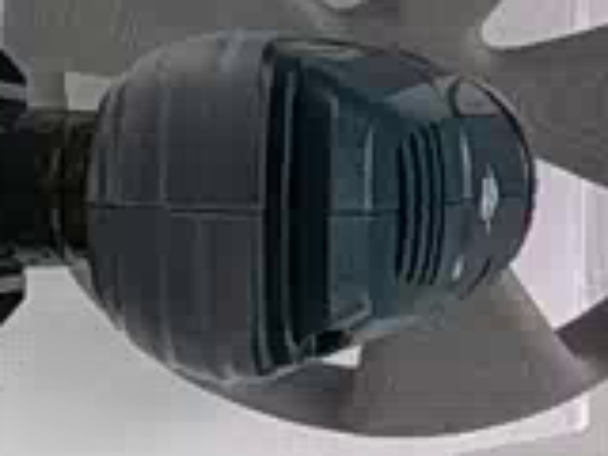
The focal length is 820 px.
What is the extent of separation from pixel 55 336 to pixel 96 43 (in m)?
0.195

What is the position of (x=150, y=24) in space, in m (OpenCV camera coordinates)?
(-0.052, -0.070, 0.281)

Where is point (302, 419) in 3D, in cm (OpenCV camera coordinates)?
(0.0, 7.7, 33.5)

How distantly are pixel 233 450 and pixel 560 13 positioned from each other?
0.966ft

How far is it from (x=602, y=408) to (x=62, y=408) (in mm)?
965

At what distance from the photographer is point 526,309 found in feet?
1.042

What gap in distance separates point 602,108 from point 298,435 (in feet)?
0.882

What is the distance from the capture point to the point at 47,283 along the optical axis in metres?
0.418

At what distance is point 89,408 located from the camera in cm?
45.2

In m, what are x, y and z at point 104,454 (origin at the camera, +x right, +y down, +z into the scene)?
(-0.109, 0.124, 0.467)

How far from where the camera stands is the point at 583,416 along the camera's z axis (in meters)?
0.479

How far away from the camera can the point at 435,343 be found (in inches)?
12.57

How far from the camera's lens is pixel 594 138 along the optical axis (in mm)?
287

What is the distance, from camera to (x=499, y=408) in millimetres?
325

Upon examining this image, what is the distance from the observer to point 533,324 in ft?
1.043

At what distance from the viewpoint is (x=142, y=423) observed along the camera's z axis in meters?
0.459
